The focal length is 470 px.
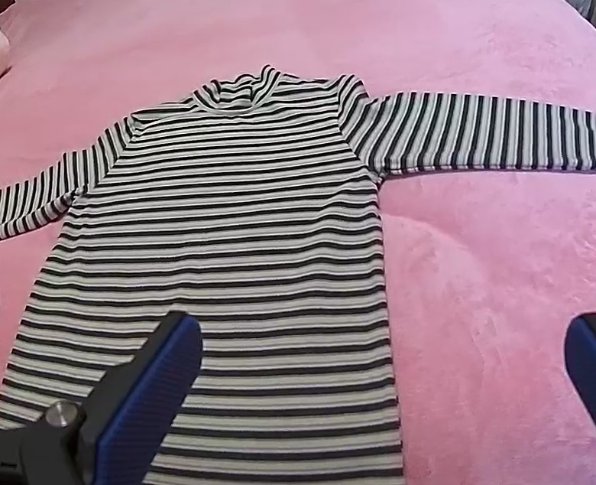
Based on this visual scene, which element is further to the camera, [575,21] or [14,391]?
[575,21]

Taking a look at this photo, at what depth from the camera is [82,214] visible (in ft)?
1.968

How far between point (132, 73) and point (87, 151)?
27.4 centimetres

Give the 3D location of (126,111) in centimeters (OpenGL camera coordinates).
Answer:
(-31.6, 22.3, -78.0)

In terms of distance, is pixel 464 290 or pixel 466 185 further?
pixel 466 185

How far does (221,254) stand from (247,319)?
0.091 metres

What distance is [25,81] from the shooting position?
1.041 metres

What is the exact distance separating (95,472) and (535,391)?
0.359 meters

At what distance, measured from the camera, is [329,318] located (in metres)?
0.427

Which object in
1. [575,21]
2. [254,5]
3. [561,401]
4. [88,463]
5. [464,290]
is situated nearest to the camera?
[88,463]

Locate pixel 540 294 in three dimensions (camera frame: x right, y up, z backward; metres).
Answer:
(0.224, -0.055, -0.394)

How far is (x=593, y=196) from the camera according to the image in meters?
0.445

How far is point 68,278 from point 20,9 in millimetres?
1781

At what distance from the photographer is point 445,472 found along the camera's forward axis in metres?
0.330

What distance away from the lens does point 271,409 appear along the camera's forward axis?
1.263 ft

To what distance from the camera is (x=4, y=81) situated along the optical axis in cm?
109.9

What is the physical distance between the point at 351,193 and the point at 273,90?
26.9 cm

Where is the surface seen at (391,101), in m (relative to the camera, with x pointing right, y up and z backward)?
(0.127, 0.194, -0.613)

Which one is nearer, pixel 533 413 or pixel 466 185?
pixel 533 413

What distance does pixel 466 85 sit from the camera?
62.7 centimetres

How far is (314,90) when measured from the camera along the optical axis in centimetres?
67.8

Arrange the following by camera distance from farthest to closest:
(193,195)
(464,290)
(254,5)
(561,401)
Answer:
(254,5) > (193,195) > (464,290) > (561,401)

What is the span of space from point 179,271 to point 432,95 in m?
0.409
